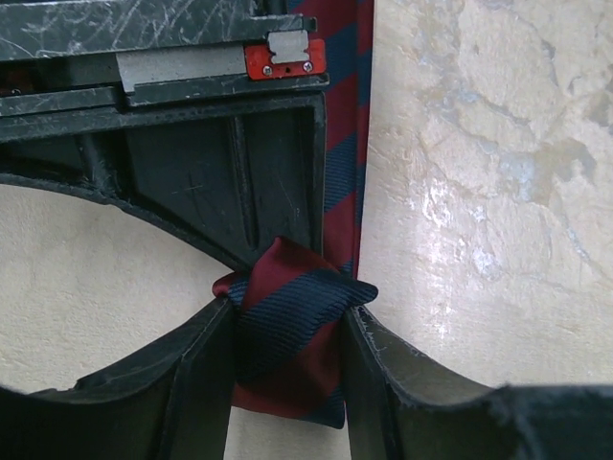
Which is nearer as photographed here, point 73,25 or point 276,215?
point 73,25

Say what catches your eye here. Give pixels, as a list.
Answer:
- flat tie [342, 162]

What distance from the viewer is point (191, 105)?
0.103 meters

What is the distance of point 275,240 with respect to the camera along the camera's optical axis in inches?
5.38

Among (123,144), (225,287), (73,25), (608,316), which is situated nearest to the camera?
(73,25)

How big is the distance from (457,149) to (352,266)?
0.075 m

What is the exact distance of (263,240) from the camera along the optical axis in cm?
13.6

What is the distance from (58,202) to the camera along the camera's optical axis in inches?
7.07

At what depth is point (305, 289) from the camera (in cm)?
12.7

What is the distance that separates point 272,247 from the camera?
13.6 cm

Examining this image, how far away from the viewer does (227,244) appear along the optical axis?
0.441 ft

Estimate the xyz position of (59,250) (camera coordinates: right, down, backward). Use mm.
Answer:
(-105, 9, -175)

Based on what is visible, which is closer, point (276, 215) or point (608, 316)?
point (276, 215)

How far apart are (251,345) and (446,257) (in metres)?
0.095

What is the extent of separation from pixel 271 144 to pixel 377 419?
0.081 m

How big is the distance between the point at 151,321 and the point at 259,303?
0.213ft

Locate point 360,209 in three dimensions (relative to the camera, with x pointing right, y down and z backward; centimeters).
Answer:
(2.4, -0.9, -18.0)

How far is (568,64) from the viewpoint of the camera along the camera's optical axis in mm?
201
